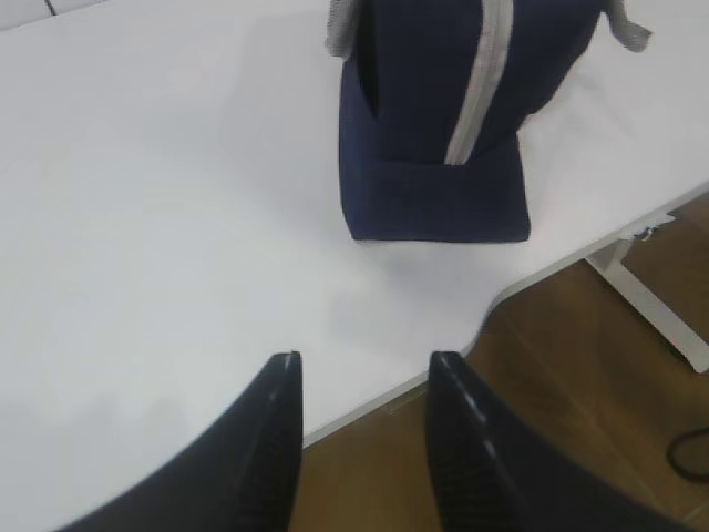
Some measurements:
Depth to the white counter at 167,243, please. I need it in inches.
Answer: approximately 15.4 inches
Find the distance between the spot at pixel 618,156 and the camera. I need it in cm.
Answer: approximately 46.1 centimeters
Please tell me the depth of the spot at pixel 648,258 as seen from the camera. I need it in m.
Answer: approximately 1.262 meters
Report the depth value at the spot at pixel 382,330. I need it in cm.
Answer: approximately 34.8 centimeters
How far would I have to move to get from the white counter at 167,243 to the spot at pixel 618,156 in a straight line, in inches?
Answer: approximately 14.6 inches
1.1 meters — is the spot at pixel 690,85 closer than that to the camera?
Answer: yes
